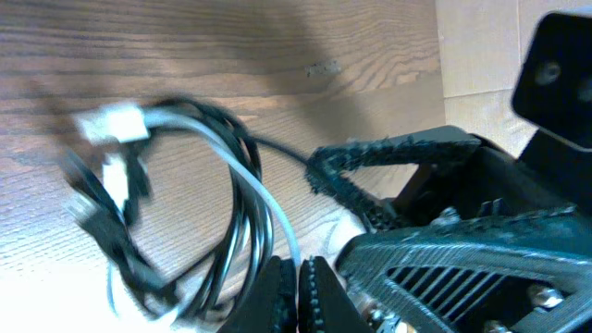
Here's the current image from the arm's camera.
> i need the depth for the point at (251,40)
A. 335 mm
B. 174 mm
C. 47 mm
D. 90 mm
A.
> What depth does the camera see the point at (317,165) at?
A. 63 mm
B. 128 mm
B.
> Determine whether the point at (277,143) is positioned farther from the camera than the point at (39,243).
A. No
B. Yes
B.
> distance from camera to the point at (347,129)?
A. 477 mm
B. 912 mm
A.
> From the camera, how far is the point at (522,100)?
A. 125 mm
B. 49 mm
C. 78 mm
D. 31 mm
A.
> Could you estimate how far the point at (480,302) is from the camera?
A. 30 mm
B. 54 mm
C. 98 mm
C.
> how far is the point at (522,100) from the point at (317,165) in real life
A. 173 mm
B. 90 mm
B.
